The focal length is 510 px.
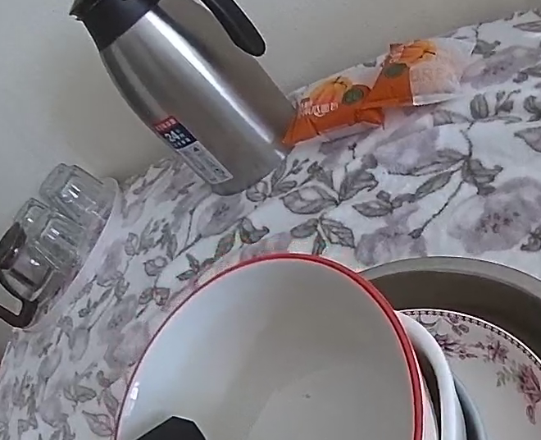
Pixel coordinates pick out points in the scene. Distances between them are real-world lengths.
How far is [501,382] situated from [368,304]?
0.385ft

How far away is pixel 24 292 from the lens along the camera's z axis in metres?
0.724

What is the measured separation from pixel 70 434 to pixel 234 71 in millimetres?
406

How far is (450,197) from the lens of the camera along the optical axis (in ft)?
1.148

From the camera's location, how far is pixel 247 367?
171 mm

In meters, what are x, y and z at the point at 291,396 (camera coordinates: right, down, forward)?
(0.006, 0.059, 0.163)

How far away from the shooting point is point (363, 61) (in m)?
0.594

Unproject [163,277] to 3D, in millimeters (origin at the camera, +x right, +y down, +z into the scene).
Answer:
(-114, 56, 527)

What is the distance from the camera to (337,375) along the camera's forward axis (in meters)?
0.151

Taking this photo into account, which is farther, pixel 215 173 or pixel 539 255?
pixel 215 173

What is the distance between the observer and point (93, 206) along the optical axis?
72.5 centimetres

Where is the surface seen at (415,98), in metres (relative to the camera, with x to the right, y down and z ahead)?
(0.120, -0.109, 0.419)

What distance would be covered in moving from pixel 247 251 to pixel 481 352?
27.1cm

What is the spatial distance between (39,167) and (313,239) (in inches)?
24.93

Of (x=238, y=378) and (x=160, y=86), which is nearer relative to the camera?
(x=238, y=378)

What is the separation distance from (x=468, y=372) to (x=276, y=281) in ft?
0.403

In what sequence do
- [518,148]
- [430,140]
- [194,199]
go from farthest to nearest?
1. [194,199]
2. [430,140]
3. [518,148]

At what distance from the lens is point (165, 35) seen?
447 millimetres

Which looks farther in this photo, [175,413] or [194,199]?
[194,199]

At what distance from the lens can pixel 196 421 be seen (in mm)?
170

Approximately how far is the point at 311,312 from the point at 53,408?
508 mm

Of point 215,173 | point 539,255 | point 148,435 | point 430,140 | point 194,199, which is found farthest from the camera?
point 194,199

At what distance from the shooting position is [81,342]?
58.0 cm
